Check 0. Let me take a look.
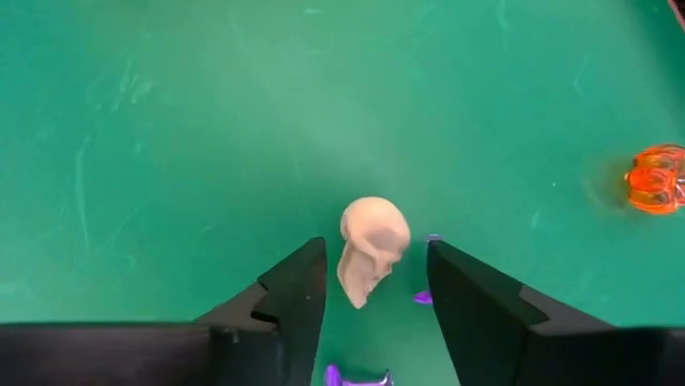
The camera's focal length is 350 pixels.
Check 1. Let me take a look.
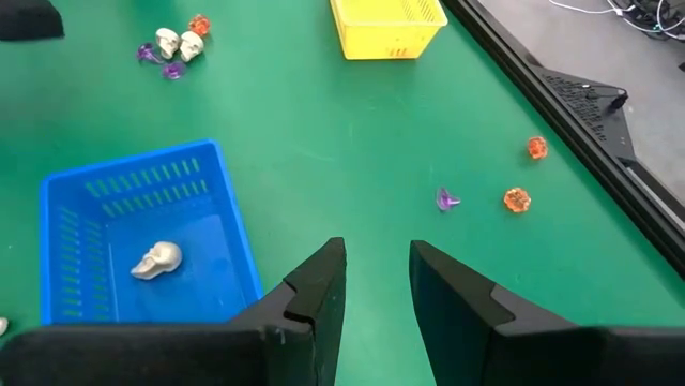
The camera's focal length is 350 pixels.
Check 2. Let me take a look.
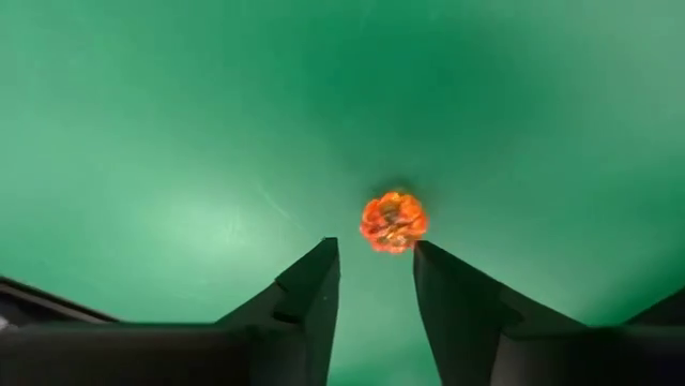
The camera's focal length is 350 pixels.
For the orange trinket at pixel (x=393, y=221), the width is 0.021 m.
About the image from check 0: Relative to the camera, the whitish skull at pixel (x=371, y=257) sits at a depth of 0.113 m.
